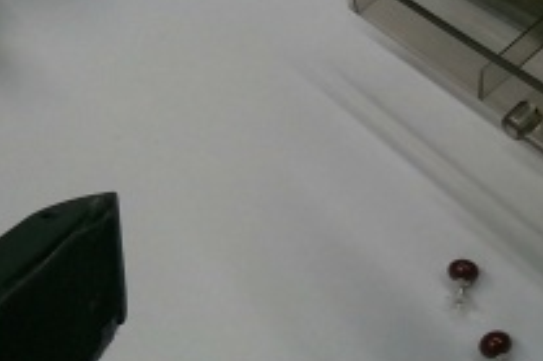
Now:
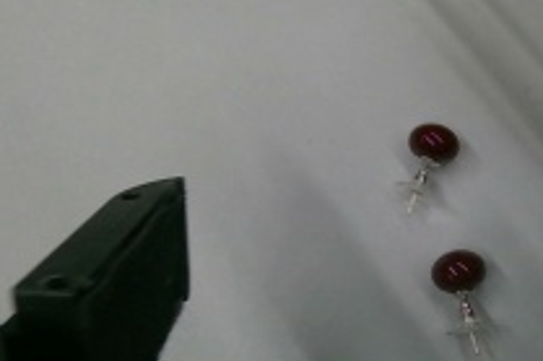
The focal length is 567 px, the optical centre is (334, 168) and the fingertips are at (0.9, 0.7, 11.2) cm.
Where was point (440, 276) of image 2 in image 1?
[484, 348]
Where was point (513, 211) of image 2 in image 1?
[520, 306]
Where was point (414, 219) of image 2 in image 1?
[459, 318]
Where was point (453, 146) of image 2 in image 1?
[475, 272]
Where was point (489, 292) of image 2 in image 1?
[516, 356]
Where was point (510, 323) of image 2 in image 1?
out of view
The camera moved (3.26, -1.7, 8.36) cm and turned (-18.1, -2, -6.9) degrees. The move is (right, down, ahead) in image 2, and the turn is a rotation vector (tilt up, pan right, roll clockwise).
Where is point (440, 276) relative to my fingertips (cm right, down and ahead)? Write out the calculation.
Same point in image 1: (484, 348)
Lens distortion: small
Without the rotation = (484, 348) rotated by (18.1, 2, 6.9) degrees = (486, 181)
Shift in y = 181 − 276 = -95 px
Pixels from centre = 181 − 168 = 13 px
Depth = (focal length × move down − pixels from centre × move ahead) ÷ shift = (567 × (-1.7) − 13 × 8.36) ÷ (-95) = (-963.9 − 108.68) ÷ (-95) = -1072.58 ÷ (-95) = 11.3 cm
Right of the camera = (x − centre x) × depth ÷ focal length = (440 − 334) × 11.3 ÷ 567 = 2.1 cm
Down from the camera = (y − centre y) × depth ÷ focal length = (276 − 168) × 11.3 ÷ 567 = 2.2 cm
From the fingertips = (right, down, depth) − fingertips = (2.1, 2.2, 11.3) − (0.9, 0.7, 11.2) = (1.2, 1.5, 0.1) cm
Between the fingers? maybe
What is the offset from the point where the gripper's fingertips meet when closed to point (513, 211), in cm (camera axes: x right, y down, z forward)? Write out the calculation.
Same point in image 1: (520, 306)
Lens distortion: small
Without the rotation = (520, 306) rotated by (18.1, 2, 6.9) degrees = (529, 147)
Shift in y = 147 − 211 = -64 px
Pixels from centre = 147 − 168 = -21 px
Depth = (focal length × move down − pixels from centre × move ahead) ÷ shift = (567 × (-1.7) − (-21) × 8.36) ÷ (-64) = (-963.9 − (-175.56)) ÷ (-64) = -788.34 ÷ (-64) = 12.3 cm
Right of the camera = (x − centre x) × depth ÷ focal length = (513 − 334) × 12.3 ÷ 567 = 3.9 cm
Down from the camera = (y − centre y) × depth ÷ focal length = (211 − 168) × 12.3 ÷ 567 = 0.9 cm
From the fingertips = (right, down, depth) − fingertips = (3.9, 0.9, 12.3) − (0.9, 0.7, 11.2) = (3.0, 0.2, 1.1) cm
Between the fingers? maybe
